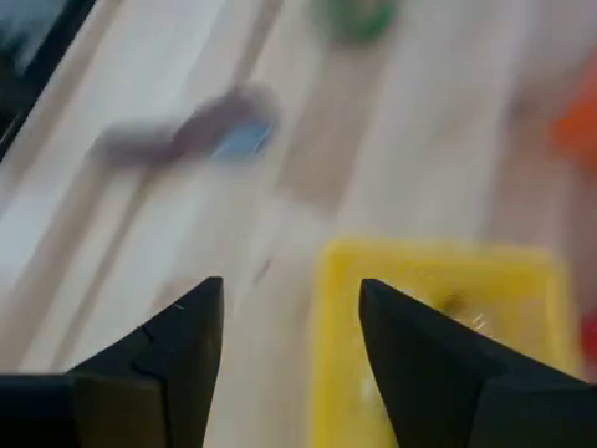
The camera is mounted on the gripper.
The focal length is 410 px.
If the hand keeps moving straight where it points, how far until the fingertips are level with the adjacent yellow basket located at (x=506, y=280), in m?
0.090 meters
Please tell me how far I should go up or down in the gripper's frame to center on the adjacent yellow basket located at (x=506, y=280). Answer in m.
0.044 meters down
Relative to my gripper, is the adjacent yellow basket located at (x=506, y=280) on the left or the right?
right
